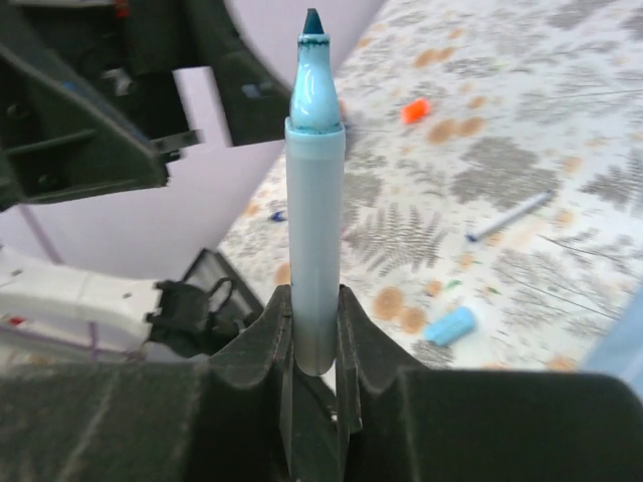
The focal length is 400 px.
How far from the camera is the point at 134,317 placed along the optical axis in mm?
485

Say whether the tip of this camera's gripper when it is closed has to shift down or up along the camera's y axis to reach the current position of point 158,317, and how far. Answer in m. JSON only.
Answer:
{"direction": "down", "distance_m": 0.071}

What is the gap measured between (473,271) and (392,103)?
34.6 centimetres

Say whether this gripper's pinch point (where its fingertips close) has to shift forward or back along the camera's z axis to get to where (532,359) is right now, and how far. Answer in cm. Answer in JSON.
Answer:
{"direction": "forward", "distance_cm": 16.2}

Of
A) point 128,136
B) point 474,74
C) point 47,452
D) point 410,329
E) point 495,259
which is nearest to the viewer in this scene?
point 47,452

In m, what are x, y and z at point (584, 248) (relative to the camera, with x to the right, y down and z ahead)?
(0.217, 0.003, 0.323)

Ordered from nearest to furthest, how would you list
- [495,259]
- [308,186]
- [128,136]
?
1. [308,186]
2. [128,136]
3. [495,259]

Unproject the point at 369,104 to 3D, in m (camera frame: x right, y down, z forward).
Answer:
(0.080, -0.239, 0.669)

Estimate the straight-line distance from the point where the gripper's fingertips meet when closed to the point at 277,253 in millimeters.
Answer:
503

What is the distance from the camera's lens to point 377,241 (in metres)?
0.499

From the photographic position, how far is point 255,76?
221 millimetres

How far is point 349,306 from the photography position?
0.389 feet

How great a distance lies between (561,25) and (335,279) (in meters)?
0.512

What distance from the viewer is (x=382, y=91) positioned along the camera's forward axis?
0.657 meters

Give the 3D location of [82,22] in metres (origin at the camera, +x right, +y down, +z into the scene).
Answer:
(-0.123, -0.115, 0.201)

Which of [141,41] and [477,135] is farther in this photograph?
[477,135]

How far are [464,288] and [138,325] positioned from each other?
0.388 m

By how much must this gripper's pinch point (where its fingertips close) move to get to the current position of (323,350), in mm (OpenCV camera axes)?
(2, 14, -26)

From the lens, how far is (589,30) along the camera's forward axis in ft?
1.391

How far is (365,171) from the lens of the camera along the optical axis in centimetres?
58.5

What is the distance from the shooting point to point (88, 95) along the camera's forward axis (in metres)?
0.150

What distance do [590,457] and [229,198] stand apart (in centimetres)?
84.4

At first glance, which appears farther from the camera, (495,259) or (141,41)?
(495,259)

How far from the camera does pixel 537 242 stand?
0.354 metres

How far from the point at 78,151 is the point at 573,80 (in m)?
0.458

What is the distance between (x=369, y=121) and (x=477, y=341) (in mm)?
418
